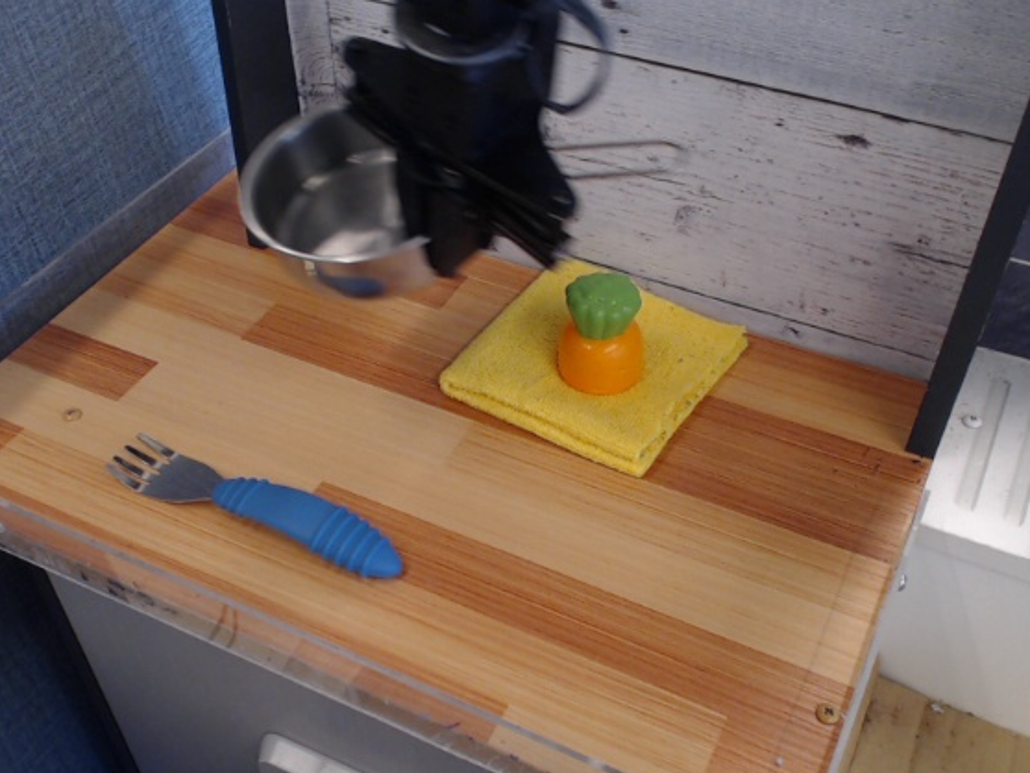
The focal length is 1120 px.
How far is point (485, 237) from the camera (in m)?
0.431
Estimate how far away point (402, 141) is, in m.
0.392
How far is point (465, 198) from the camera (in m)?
0.382
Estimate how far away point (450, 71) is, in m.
0.332
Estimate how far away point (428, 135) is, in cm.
37.4
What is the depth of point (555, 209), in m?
0.364
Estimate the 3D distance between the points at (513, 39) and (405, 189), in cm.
8.2
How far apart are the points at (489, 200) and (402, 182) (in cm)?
3.5
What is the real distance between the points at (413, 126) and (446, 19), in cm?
5.4
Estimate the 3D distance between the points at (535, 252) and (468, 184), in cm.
3.2
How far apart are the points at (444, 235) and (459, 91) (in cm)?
6.9
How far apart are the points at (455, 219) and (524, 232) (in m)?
0.025
